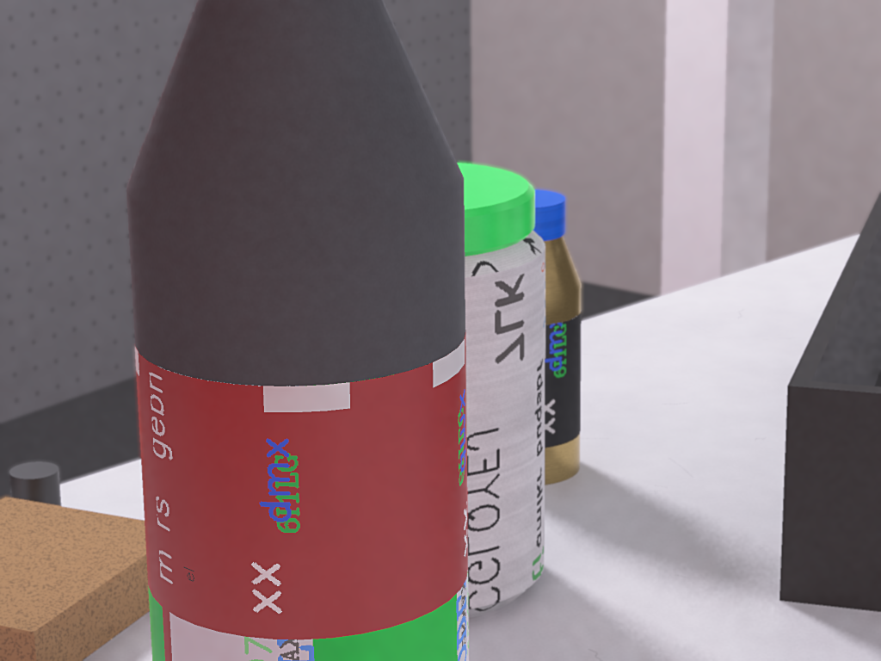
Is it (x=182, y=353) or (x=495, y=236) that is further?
(x=495, y=236)

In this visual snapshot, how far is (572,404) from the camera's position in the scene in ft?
2.668

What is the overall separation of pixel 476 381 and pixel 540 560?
7.9cm

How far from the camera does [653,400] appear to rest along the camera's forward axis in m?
0.906

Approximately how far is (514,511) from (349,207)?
261 mm

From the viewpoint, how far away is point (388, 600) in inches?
18.93

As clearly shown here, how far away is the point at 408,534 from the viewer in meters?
0.480

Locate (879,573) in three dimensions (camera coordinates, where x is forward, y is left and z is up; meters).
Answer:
(0.699, -0.143, -0.079)

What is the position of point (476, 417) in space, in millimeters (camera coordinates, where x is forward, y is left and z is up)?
(676, -11, -27)

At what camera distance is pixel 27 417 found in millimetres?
3731

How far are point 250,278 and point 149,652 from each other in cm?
25.8

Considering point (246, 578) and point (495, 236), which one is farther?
point (495, 236)

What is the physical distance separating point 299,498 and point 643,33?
152.64 inches

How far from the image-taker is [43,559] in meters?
0.700

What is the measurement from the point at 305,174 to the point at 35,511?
1.065 ft

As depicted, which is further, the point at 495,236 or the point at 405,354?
the point at 495,236

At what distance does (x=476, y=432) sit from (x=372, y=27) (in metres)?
0.237

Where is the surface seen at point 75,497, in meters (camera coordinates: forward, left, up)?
(0.808, 0.137, -0.063)

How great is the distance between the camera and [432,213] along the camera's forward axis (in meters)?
0.465

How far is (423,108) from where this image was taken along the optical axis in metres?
0.473

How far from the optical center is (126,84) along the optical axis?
3798 mm
